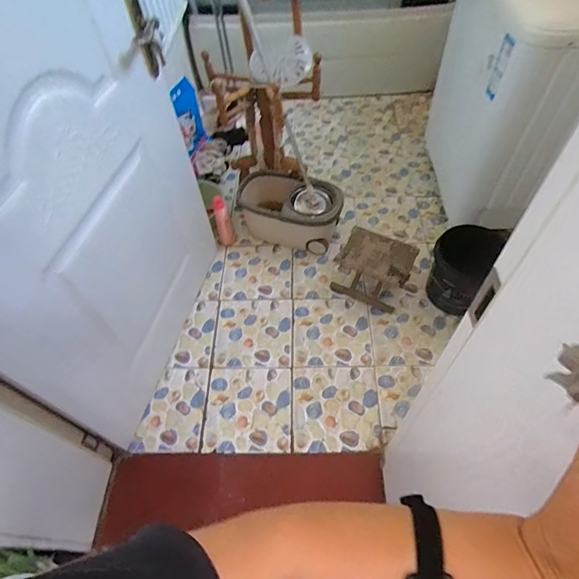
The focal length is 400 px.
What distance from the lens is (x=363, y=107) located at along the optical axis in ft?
7.549

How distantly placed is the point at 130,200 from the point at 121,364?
0.503 m

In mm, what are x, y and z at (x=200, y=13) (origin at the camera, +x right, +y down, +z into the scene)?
(-454, -1404, 2042)

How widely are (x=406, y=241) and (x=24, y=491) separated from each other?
159.7 cm

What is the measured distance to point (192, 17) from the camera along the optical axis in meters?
2.039

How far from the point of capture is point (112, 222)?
1043 mm

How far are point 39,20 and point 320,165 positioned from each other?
57.70 inches

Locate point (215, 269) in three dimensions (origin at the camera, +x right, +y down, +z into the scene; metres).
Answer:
(-0.314, -0.086, 1.702)

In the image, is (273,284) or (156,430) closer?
(156,430)

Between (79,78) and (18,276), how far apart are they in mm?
440

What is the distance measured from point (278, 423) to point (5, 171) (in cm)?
102.2

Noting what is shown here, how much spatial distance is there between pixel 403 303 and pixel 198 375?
0.841m

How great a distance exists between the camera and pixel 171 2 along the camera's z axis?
1.672m

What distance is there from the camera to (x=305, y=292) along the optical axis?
1637 mm

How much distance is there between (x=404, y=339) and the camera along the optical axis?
1512mm

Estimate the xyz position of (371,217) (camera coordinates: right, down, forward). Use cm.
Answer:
(38.0, -33.2, 185.6)

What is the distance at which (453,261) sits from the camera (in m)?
1.440

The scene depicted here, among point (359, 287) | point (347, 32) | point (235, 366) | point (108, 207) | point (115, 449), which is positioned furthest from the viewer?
point (347, 32)

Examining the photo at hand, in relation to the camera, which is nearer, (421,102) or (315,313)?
(315,313)

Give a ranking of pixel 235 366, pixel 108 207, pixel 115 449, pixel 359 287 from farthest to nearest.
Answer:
1. pixel 359 287
2. pixel 235 366
3. pixel 115 449
4. pixel 108 207

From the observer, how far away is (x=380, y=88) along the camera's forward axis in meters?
2.378

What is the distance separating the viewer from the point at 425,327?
60.54 inches

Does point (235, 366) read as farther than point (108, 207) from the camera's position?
Yes
